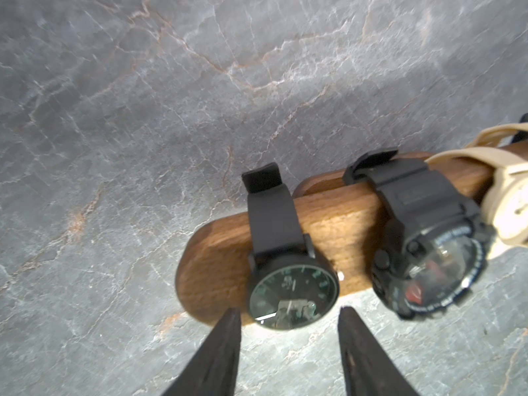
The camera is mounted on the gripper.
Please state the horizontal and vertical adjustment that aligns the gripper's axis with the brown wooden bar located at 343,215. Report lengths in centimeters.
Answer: right: 2.5 cm, up: 3.8 cm
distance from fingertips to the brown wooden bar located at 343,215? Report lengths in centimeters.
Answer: 4.9 cm
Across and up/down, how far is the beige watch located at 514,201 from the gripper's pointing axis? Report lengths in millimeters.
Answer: right: 100 mm, up: 42 mm
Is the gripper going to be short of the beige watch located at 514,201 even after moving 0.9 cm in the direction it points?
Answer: yes
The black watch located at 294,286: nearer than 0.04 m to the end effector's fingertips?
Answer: yes
